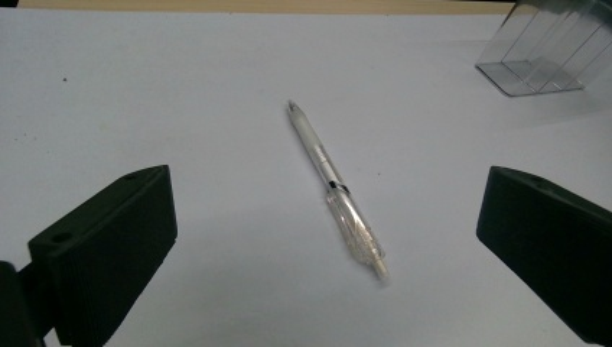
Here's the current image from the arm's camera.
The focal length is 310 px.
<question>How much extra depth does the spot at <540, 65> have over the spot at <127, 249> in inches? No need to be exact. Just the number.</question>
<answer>10</answer>
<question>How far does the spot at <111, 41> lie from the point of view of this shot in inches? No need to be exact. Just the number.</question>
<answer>11</answer>
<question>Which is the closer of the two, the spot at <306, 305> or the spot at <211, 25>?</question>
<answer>spot at <306, 305></answer>
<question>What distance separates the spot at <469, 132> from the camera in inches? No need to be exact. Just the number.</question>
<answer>11</answer>
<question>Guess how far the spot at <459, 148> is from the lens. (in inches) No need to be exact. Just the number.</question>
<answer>10</answer>
